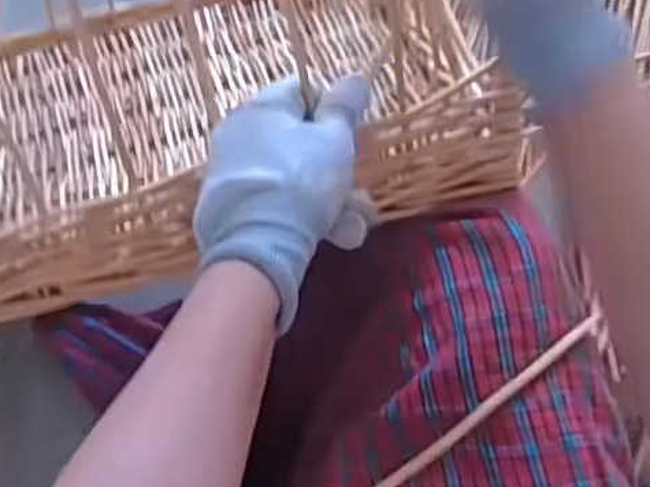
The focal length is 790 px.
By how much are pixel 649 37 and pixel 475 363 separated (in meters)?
0.550

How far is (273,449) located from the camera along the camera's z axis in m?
0.670

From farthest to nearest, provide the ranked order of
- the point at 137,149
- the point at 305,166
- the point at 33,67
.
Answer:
the point at 33,67 → the point at 137,149 → the point at 305,166

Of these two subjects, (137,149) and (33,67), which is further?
(33,67)

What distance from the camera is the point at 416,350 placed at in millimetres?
499

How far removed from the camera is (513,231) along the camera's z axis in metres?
0.491

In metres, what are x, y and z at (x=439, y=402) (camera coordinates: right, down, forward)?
(0.066, 0.094, 0.473)

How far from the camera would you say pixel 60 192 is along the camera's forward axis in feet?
1.866

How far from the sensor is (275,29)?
0.700 m

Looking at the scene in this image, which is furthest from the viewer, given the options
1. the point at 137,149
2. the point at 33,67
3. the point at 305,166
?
the point at 33,67

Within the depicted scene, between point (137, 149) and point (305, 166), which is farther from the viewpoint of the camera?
point (137, 149)

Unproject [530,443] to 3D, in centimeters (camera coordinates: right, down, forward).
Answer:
(11.6, 11.4, 46.6)

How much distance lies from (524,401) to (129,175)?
0.319m

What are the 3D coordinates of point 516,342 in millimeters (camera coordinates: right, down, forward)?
(110, 57, 472)

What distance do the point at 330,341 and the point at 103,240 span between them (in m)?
0.269

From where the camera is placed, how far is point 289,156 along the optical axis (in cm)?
40.2

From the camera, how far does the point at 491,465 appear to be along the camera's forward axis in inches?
18.34

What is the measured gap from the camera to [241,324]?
13.96 inches

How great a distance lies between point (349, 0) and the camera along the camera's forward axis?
2.322 feet

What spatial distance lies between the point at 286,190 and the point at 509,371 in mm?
178

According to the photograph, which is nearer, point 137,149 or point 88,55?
point 137,149

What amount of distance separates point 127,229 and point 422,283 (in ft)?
0.615

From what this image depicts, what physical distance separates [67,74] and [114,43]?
52 millimetres
